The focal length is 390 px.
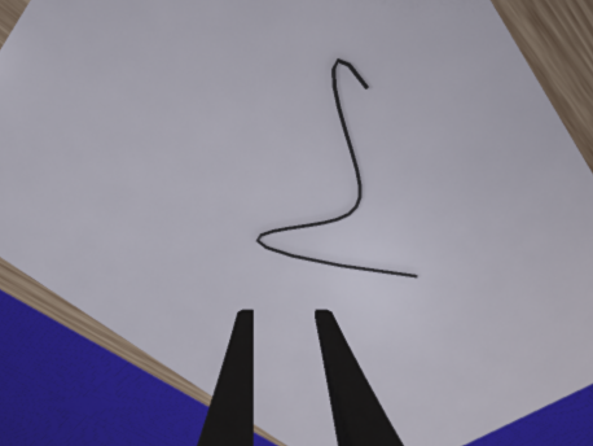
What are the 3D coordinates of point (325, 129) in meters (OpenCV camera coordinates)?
(0.023, -0.077, 0.327)

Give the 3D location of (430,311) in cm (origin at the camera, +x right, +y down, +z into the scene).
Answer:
(14.1, 9.5, 42.4)

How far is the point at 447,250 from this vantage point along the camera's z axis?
0.391 meters

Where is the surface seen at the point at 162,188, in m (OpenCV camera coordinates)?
(-0.121, -0.031, 0.336)

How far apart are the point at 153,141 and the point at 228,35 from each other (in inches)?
4.05

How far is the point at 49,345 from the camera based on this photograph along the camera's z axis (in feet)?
3.964

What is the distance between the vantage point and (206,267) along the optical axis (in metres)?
0.377

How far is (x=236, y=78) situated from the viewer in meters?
0.303

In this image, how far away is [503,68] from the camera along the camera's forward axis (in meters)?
0.320

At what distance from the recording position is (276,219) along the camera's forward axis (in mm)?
360

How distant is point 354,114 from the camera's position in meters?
0.325

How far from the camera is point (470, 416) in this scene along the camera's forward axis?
507mm

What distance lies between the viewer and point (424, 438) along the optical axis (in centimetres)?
52.2

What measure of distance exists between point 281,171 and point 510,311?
0.959ft
